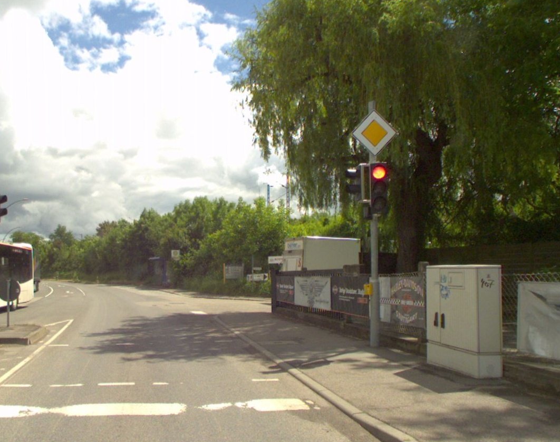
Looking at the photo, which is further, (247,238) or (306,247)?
(247,238)

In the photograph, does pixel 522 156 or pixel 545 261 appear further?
pixel 545 261

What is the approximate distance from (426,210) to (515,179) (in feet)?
15.3

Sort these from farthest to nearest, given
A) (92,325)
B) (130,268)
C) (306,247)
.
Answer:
(130,268), (306,247), (92,325)

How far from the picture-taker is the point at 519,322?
670cm

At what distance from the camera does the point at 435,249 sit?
2249 centimetres

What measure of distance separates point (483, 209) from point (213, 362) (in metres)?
16.0

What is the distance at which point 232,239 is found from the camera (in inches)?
1438

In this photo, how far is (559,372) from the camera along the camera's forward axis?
6.36m

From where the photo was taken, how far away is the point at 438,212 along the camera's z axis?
22.4m

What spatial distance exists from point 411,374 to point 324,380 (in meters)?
1.10

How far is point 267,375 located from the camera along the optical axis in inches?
287

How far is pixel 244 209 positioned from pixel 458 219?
15157mm

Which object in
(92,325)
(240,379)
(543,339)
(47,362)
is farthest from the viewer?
(92,325)

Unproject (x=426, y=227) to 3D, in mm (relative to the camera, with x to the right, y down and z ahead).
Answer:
(5447, 368, 22494)

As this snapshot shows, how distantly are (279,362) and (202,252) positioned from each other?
33.8m

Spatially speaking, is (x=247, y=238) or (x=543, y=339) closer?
(x=543, y=339)

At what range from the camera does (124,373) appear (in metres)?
7.16

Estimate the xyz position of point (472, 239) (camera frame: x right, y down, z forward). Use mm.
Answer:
(7435, 863, 23580)

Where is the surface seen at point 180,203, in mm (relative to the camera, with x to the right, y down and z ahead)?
(-10137, -1767, 50509)

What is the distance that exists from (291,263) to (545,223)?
10.9 metres

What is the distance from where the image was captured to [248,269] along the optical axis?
36.4m

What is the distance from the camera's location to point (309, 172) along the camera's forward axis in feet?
57.6
